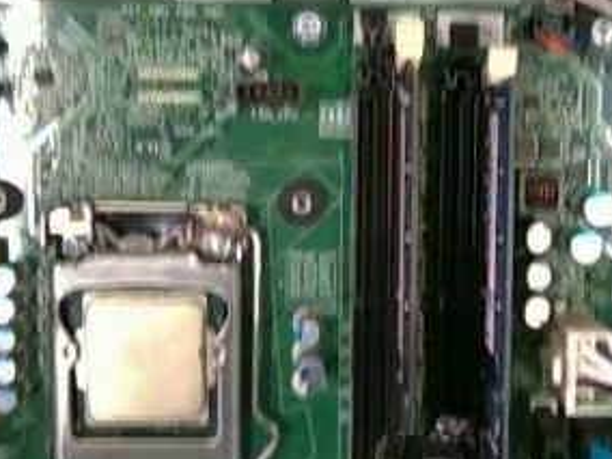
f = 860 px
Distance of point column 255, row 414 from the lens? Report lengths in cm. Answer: Approximately 21.9 centimeters.
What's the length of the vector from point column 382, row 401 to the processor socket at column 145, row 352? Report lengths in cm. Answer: Straight line: 6.0 centimeters.
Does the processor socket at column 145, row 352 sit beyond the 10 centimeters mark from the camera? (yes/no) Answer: yes
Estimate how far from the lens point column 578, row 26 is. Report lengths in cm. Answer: Looks like 20.3 centimeters.
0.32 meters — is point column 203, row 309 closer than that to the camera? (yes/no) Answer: yes
